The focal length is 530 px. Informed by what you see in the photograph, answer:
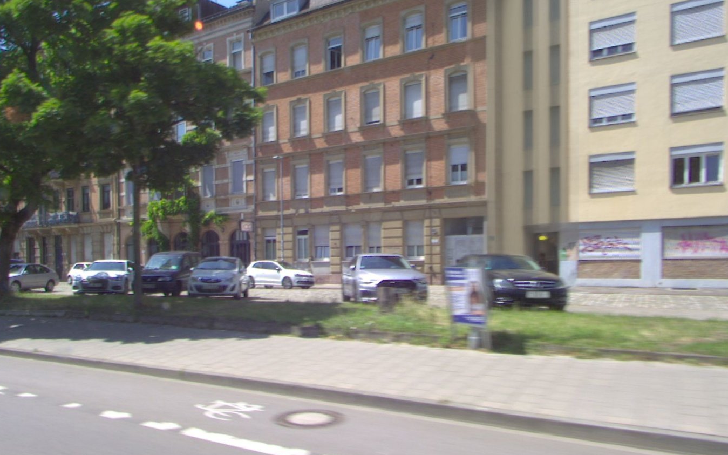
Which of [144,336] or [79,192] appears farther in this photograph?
[79,192]

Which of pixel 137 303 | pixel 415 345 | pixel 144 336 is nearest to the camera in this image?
pixel 415 345

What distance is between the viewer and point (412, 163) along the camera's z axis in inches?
1097

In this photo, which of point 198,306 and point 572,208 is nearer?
point 198,306

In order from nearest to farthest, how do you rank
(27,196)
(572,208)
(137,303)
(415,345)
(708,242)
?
(415,345)
(137,303)
(27,196)
(708,242)
(572,208)

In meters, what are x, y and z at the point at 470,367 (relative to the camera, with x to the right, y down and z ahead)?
(1.42, 1.81, 7.12)

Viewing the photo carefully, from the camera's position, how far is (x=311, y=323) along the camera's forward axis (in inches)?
400

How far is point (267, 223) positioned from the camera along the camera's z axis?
3185 centimetres

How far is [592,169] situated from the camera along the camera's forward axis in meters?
23.8

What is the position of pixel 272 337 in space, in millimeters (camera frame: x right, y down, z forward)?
(-1763, 2008, 9900)

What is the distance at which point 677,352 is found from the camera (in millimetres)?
7198

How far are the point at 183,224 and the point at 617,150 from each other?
977 inches

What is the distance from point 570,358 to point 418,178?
812 inches

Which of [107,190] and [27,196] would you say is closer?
[27,196]

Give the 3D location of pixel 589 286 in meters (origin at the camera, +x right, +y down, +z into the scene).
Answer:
(9.70, 2.51, 23.53)

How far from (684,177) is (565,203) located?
7.24 m

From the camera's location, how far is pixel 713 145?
71.5 ft

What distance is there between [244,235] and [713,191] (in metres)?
24.0

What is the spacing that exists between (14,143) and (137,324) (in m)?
6.72

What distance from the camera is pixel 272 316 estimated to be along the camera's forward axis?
11.2 meters

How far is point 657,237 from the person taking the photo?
22.5m

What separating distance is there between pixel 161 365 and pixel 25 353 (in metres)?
3.62

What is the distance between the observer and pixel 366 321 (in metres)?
9.89
